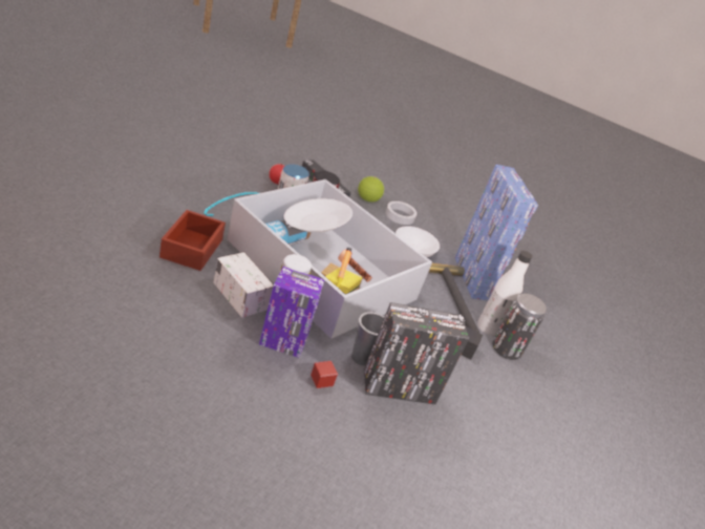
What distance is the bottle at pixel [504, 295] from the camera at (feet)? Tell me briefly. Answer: 4.8 feet, roughly.
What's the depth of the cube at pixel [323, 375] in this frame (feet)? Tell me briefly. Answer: Somewhere near 4.0 feet.
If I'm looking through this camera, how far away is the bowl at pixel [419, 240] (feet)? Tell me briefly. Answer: The depth is 5.9 feet.
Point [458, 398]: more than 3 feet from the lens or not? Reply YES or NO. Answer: YES
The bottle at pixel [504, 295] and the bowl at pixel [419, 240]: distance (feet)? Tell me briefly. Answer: 1.3 feet or so.
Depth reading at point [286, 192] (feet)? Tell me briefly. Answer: The camera is 5.3 feet from point [286, 192].
